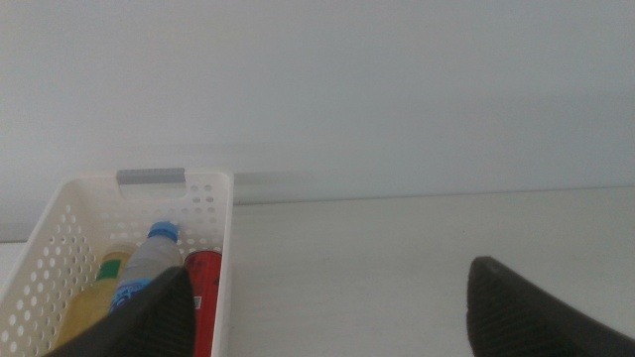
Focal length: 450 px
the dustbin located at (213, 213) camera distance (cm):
53.7
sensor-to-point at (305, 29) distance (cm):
51.3
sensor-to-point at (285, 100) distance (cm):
57.2
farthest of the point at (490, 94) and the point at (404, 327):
point at (490, 94)
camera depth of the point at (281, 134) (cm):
60.6
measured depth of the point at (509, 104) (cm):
61.3
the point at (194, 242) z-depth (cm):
56.7
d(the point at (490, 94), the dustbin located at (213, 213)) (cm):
39.1
